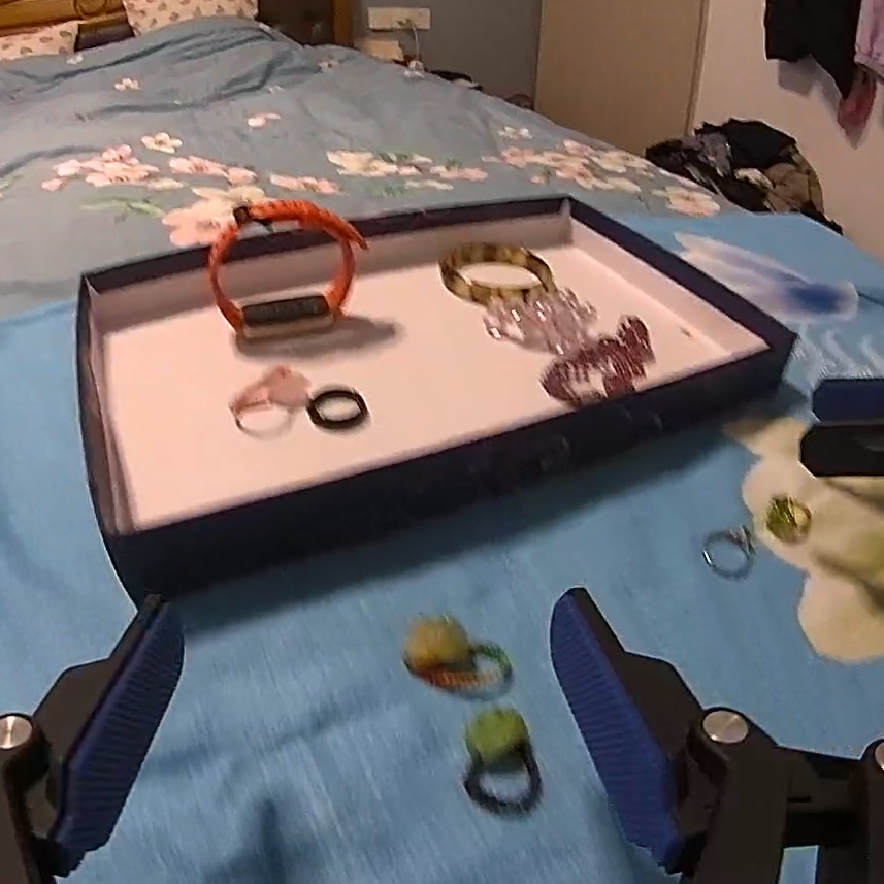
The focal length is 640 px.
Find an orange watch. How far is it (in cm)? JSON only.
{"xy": [282, 318], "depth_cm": 28.6}
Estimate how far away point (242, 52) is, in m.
1.563
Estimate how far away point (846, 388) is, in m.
0.192
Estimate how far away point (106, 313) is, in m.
0.298
